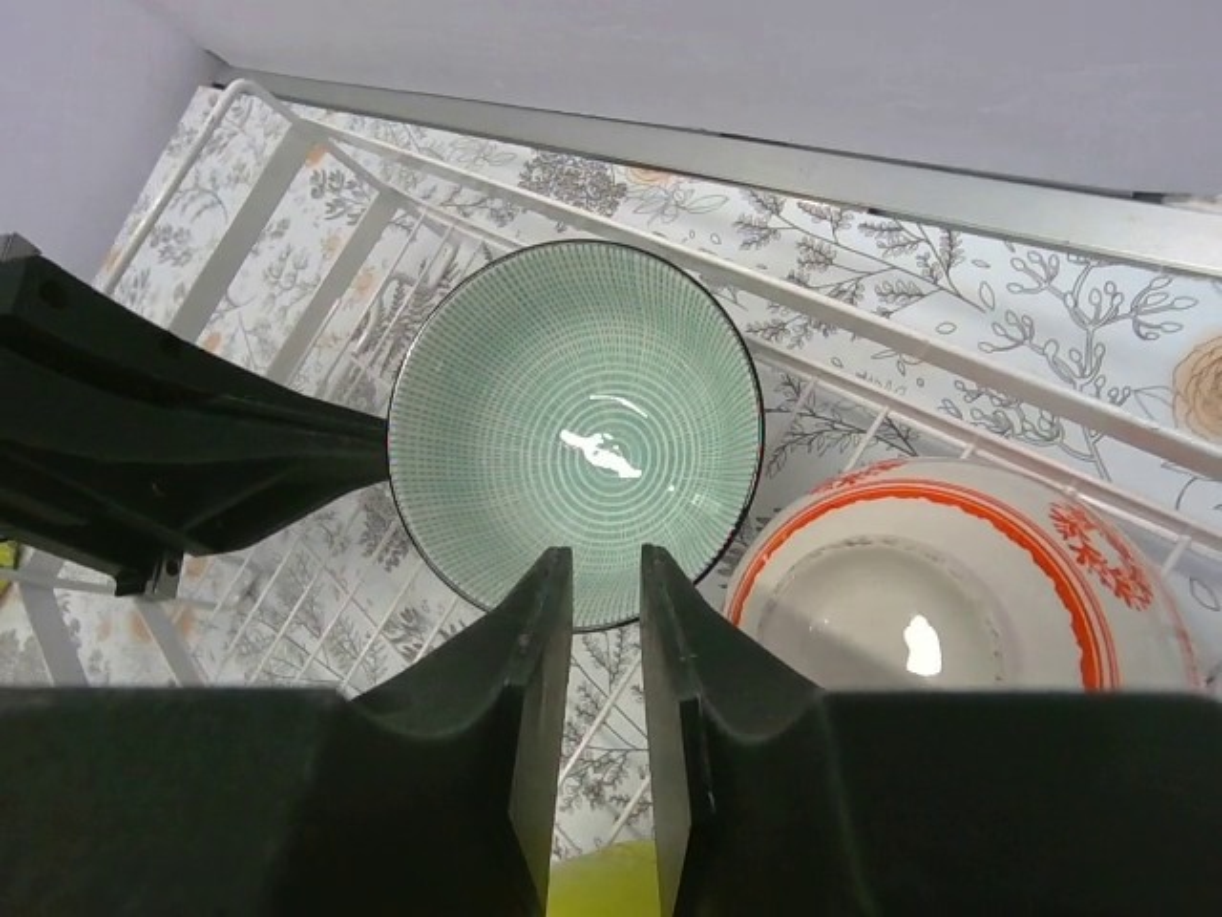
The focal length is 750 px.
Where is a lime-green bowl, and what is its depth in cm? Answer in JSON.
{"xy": [575, 405], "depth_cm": 24.0}
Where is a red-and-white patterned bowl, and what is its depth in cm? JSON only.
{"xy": [923, 572], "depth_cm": 14.5}
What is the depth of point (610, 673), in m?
0.298
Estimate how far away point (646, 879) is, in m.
0.191
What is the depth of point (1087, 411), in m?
0.232
